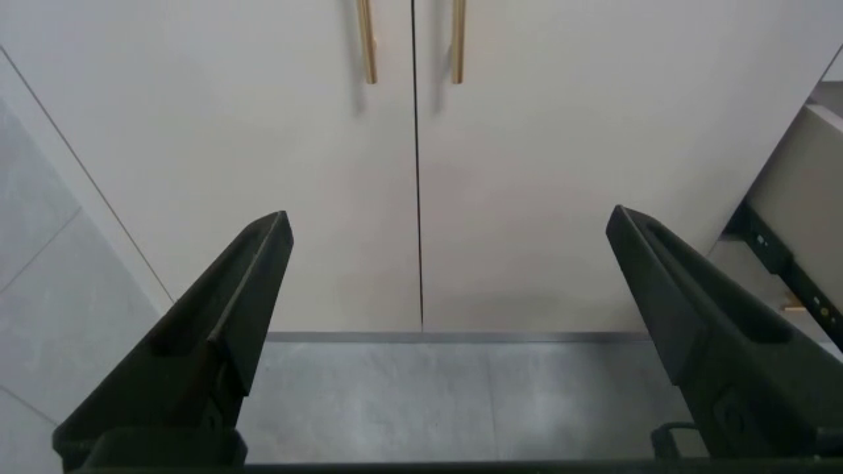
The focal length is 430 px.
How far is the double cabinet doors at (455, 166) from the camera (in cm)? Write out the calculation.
Actual size ≈ 69.8 cm
Edges: (84, 166), (761, 166)
Apparent size = 761 - 84 = 677 px
Distance from the camera = focal length × actual size / apparent size = 430 × 69.8 / 677 = 44.3 cm
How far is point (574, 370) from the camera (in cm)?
70.2
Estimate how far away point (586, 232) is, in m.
0.50
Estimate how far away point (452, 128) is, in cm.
40.1
